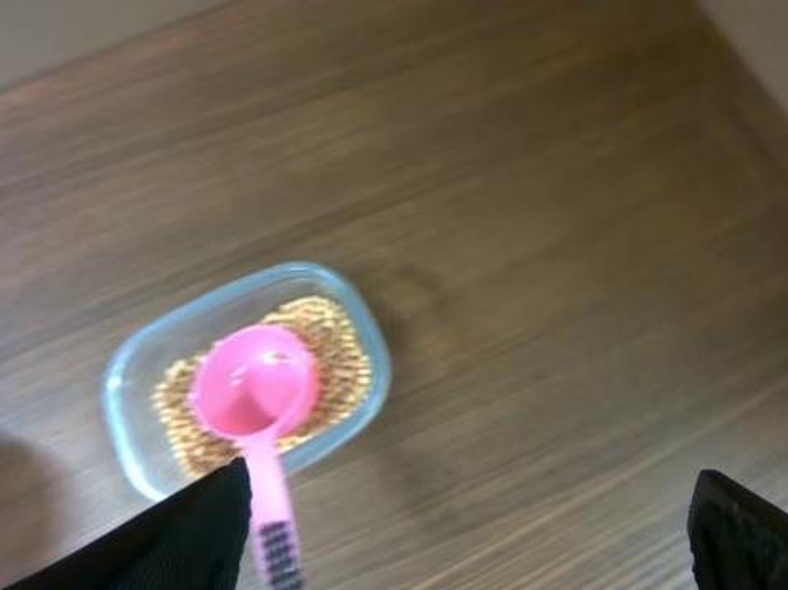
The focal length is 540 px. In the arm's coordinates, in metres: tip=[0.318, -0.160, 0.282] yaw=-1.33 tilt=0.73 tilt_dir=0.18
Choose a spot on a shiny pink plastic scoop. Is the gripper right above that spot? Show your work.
Shiny pink plastic scoop: at (252, 395)
Going straight down, the gripper lands at: (449, 470)
Error right in the image ≈ -0.126 m
Error up in the image ≈ 0.045 m
Image right, in the arm's axes = (cos(yaw), sin(yaw)) = (cos(-1.33), sin(-1.33)) = (0.238, -0.971)
Image up, in the arm's axes = (-sin(yaw), cos(yaw)) = (0.971, 0.238)
Move = error right · image right + error up · image up = -0.126 · (0.238, -0.971) + 0.045 · (0.971, 0.238) = (0.014, 0.133) m
Goal = tip + move = (0.318, -0.160) + (0.014, 0.133) = (0.332, -0.027) m
Length of the move = √(0.014² + 0.133²) = 0.134 m
Lined up (within 0.02 m)? 0.134 ≥ 0.02, so no
